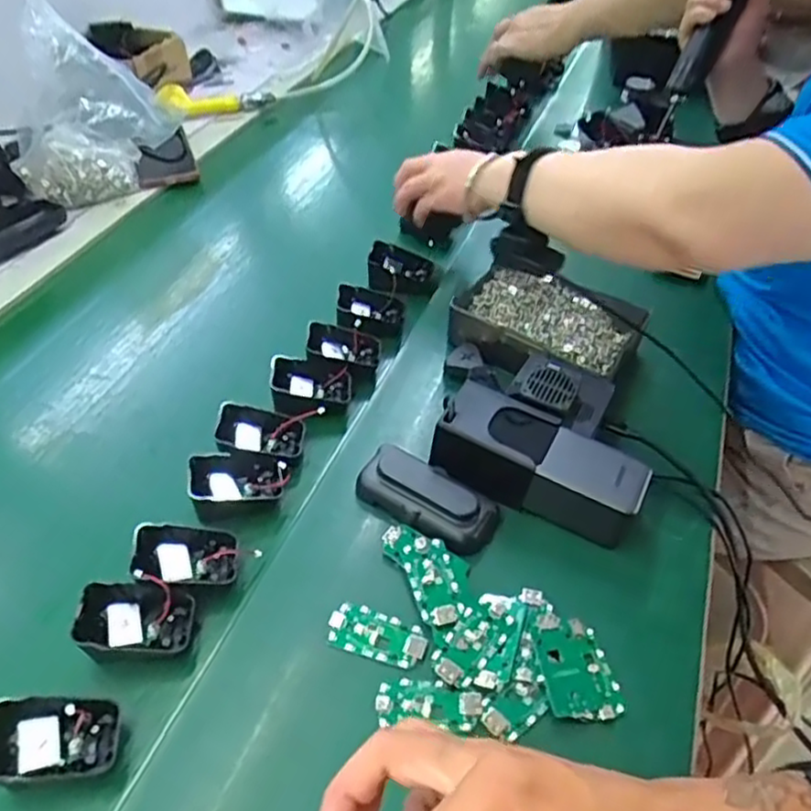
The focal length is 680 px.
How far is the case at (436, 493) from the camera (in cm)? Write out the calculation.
Endpoints: (365, 465), (492, 536)
Actual size ≈ 11.0 cm
Size in the image = √((492 − 365)² + (536 − 465)²) = 145 px
Distance = focal length × actual size ÷ size in the image = 680 × 11.0 ÷ 145 = 51.6 cm
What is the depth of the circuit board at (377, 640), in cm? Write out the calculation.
Endpoints: (329, 619), (426, 652)
Actual size ≈ 6.7 cm
Size in the image = √((426 − 329)² + (652 − 619)²) = 102 px
Distance = focal length × actual size ÷ size in the image = 680 × 6.7 ÷ 102 = 44.7 cm
